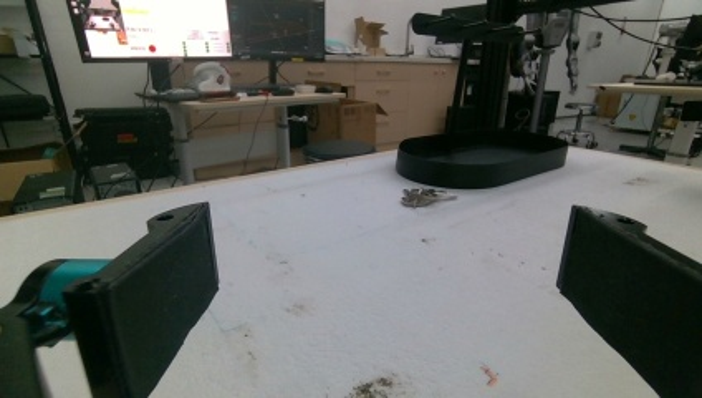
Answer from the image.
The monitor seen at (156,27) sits 1.5 meters from the camera.
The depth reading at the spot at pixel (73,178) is 1.4 meters.
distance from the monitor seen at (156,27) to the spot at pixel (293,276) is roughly 1.6 meters
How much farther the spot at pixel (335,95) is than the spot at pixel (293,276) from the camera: 1.6 meters.
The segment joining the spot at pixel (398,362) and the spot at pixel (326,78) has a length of 2.6 meters.
